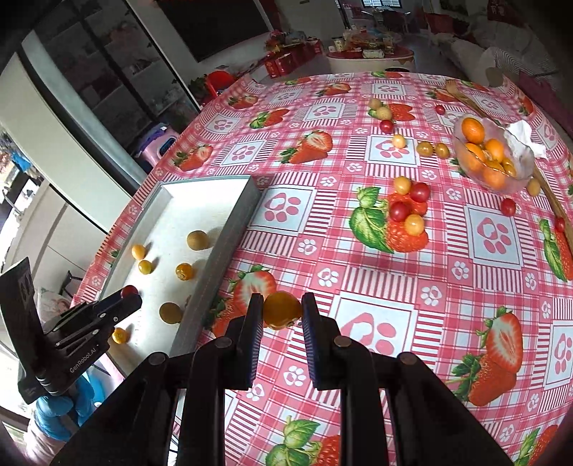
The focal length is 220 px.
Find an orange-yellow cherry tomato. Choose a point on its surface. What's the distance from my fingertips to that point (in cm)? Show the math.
Where the fingertips would meet: at (282, 305), depth ≈ 12.9 cm
Orange-yellow cherry tomato: at (281, 309), depth ≈ 11.5 cm
Forward = object depth - fingertip depth = 11.5 - 12.9 = -1.4 cm
Right of the fingertips ≈ -0.1 cm
Down from the fingertips ≈ -0.2 cm
Total distance = √(forward² + right² + down²) = √((-1.4)² + (-0.1)² + (-0.2)²) = 1.4 cm
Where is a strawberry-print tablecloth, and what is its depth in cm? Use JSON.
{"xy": [376, 258], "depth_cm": 19.0}
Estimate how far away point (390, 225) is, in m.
0.202
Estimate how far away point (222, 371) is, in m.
0.063
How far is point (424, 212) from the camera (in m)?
0.194
